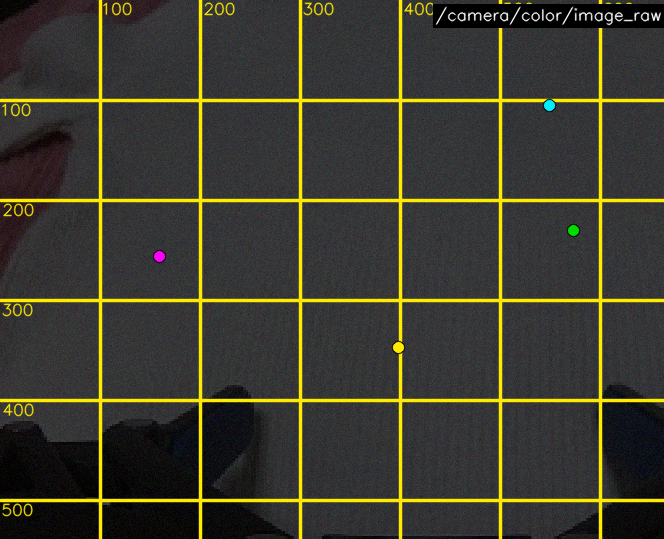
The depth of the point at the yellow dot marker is 6.4 in.
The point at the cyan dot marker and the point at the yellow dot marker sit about 5.5 in from each other.
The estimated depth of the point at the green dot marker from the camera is 7.0 in.
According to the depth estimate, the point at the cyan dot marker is 8.8 in from the camera.
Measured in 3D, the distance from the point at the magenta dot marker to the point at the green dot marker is 6.2 in.
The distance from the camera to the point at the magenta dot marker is 8.2 in.
